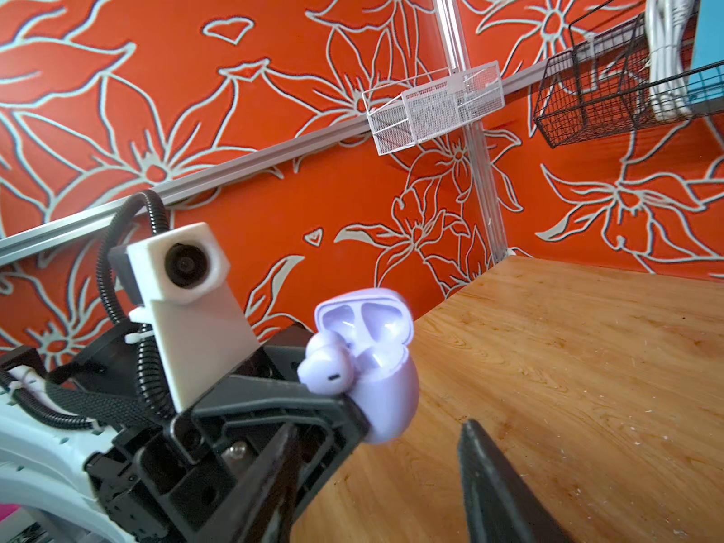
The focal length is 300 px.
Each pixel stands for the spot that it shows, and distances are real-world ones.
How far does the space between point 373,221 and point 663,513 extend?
59.1cm

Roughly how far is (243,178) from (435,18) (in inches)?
22.59

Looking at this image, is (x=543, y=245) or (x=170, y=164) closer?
(x=170, y=164)

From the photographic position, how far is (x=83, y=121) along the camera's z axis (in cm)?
47.7

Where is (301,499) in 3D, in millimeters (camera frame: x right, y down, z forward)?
(-24, 85, 126)

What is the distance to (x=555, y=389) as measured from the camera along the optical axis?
1.354ft

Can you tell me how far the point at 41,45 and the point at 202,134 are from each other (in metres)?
0.210

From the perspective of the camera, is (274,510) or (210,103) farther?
(210,103)

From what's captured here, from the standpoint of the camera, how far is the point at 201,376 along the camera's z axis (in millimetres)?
165

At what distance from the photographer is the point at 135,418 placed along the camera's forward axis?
17.8 cm

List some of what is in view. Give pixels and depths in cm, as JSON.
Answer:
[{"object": "case", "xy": [387, 394], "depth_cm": 9.9}]

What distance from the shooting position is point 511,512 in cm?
6.0

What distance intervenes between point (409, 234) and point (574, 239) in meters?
0.379

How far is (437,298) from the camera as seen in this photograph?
81.2cm

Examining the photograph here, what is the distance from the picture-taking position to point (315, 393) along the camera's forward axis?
10.9 cm

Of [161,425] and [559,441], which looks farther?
[559,441]

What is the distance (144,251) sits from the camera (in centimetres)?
14.0

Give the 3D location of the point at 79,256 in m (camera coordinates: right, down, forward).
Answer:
(-0.437, -0.022, 0.500)
